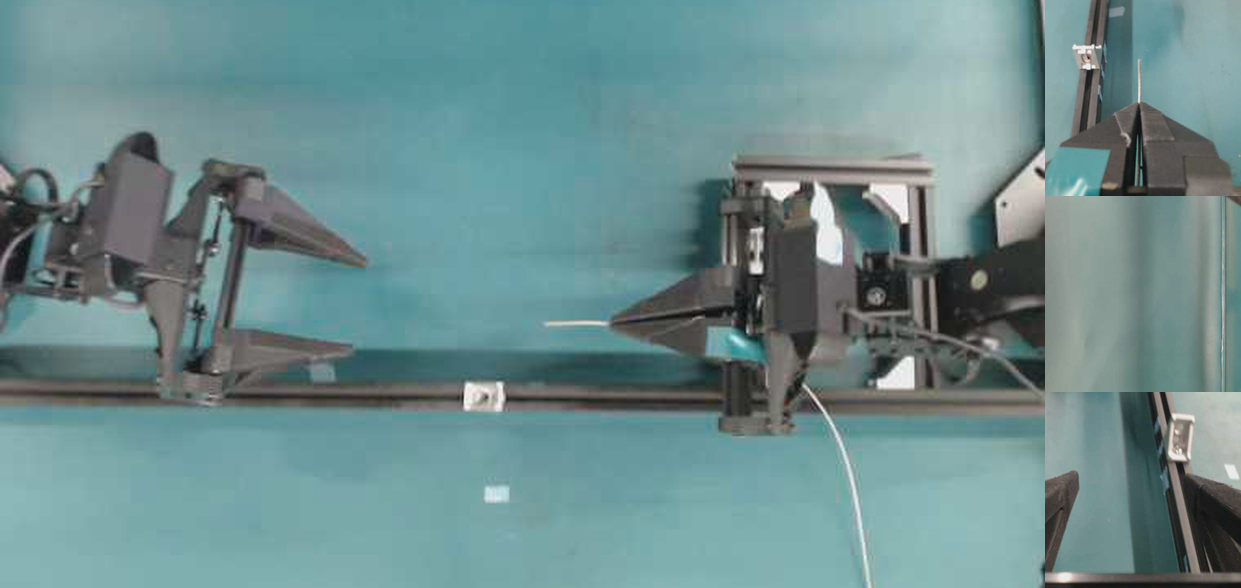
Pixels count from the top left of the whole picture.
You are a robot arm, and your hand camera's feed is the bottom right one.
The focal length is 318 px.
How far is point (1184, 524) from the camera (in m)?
0.219
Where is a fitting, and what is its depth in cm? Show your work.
Position in the image: (1180, 438)
Opposite edges: (1176, 460), (1181, 414)
Span in pixels = √((1181 − 1176)² + (460 − 414)²) = 46 px
True span ≈ 3.8 cm
Depth = focal length × true span ÷ span in pixels = 318 × 3.8 ÷ 46 = 26.3 cm
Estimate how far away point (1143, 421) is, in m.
0.342
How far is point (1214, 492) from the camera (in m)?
0.123
